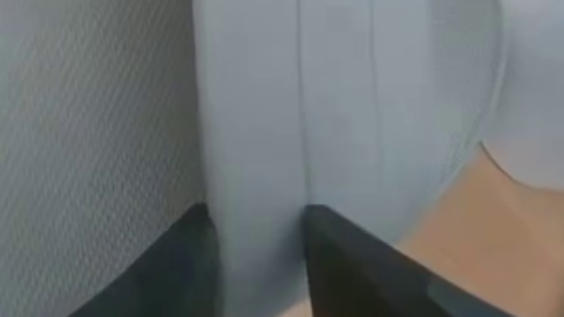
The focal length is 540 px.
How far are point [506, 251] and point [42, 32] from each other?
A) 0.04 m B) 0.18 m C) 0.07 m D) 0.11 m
B
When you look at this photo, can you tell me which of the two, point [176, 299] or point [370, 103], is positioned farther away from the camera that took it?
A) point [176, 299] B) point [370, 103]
B
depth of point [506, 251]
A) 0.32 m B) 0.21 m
B
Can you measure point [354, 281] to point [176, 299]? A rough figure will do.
0.03 m
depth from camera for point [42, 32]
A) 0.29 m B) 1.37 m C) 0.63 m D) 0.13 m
D
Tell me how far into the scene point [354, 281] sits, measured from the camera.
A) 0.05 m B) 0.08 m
B
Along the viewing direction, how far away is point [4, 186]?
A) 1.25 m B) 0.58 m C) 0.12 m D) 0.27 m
C
